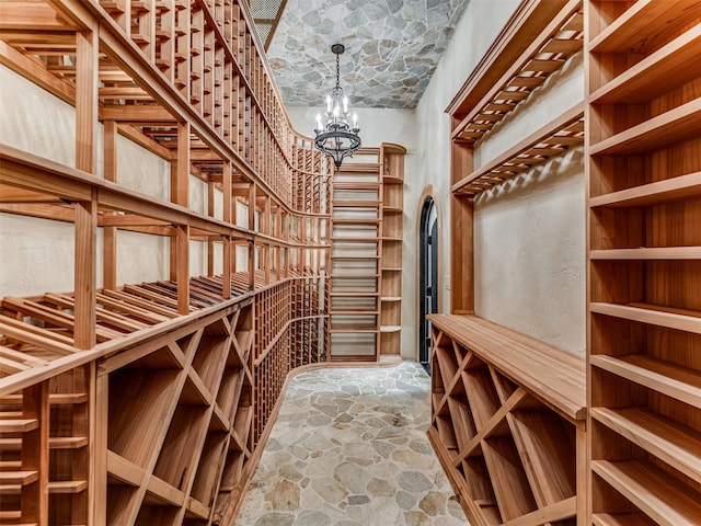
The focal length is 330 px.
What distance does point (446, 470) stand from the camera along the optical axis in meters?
2.23

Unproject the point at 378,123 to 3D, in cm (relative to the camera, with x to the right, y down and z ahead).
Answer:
(42, -211, 499)

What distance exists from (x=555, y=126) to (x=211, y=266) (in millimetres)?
2257

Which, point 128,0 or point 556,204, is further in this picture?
point 556,204

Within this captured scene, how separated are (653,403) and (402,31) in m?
3.50

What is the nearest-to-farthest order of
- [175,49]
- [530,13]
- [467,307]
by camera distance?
[175,49], [530,13], [467,307]

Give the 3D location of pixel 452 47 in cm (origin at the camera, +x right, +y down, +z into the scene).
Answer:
(102, -215, 330)

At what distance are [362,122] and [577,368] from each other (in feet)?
14.7

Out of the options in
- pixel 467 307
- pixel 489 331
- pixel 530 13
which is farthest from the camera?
pixel 467 307

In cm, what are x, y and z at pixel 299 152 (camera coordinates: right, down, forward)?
(-72, -155, 466)

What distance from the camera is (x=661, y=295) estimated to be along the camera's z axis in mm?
1038

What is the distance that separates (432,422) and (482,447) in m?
1.02

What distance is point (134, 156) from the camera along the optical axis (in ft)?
5.17

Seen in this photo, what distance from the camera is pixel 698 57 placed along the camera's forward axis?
830 millimetres

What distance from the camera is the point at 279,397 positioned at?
3.32m

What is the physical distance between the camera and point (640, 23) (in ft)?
2.99

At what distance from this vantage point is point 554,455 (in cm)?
137

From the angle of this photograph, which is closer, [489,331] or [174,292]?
[174,292]

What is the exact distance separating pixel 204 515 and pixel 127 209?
4.77 ft

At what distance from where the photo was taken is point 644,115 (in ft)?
3.48

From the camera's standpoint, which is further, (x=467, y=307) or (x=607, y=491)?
(x=467, y=307)

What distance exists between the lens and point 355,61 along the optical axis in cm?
375

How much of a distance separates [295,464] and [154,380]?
1488mm
